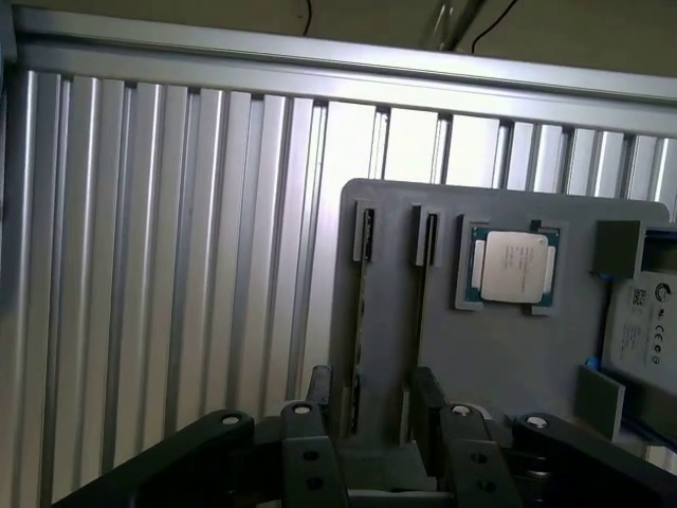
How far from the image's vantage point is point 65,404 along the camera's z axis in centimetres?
27.4

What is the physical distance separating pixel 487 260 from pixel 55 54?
0.30 meters

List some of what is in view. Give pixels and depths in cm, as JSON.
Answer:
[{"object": "ram", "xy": [363, 307], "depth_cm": 25.2}, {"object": "grey holder", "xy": [498, 359], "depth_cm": 26.6}, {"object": "CPU", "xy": [514, 265], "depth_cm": 24.9}]

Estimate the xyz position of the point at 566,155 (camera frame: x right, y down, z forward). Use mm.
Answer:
(148, -67, 268)

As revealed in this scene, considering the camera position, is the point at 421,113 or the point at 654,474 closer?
the point at 654,474

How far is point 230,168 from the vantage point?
267 mm

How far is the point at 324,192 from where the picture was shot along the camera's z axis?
0.874 ft

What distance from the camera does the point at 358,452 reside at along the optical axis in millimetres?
270

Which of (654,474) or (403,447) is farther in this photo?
(403,447)

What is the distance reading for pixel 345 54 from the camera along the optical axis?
0.26 metres

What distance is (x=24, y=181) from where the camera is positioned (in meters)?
0.26

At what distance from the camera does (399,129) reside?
0.27 m

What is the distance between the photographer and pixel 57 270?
10.64 inches

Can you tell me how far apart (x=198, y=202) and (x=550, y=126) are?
232 mm

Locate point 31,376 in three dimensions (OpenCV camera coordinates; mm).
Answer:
(-203, 78, 273)

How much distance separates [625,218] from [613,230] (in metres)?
0.03

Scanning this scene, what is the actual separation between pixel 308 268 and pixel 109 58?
0.18m
